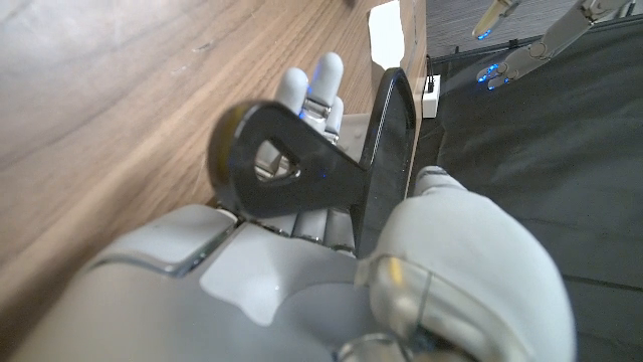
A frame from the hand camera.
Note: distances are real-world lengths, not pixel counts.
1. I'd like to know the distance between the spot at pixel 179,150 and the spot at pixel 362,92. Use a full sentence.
As the crow flies, the spot at pixel 179,150 to the spot at pixel 362,92 is 23.7 centimeters.
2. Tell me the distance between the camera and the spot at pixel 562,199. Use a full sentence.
The z-distance from the camera to the spot at pixel 562,199 is 49.5 centimeters.
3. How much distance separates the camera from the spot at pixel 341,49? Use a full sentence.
Relative to the camera, the spot at pixel 341,49 sits at a depth of 23.2 centimeters.
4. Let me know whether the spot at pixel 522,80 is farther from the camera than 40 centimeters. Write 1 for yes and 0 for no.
1
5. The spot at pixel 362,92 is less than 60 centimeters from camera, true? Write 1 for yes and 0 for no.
1
